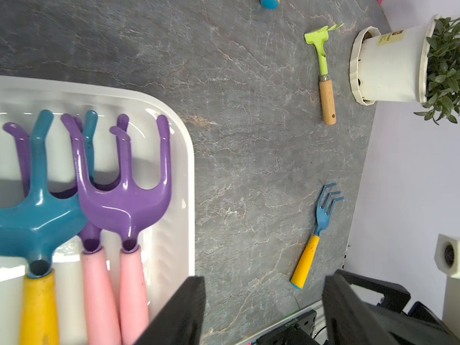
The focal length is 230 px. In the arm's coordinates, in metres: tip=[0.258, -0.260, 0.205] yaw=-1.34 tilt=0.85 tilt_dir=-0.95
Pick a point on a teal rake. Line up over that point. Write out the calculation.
Teal rake: at (26, 219)
Spot straight below the gripper: (133, 198)
Offset right in the image ≈ -0.065 m
Offset up in the image ≈ -0.001 m
Image right, in the arm's axes = (cos(yaw), sin(yaw)) = (cos(-1.34), sin(-1.34)) = (0.229, -0.973)
Image up, in the arm's axes = (-sin(yaw), cos(yaw)) = (0.973, 0.229)
Move = offset right × image right + offset up × image up = -0.065 × (0.229, -0.973) + (-0.001) × (0.973, 0.229) = (-0.016, 0.063) m
New position = tip + move = (0.258, -0.260) + (-0.016, 0.063) = (0.242, -0.197) m
Distance to move = √((-0.016)² + 0.063²) = 0.065 m
Lined up already (within 0.02 m)? 0.065 ≥ 0.02, so no
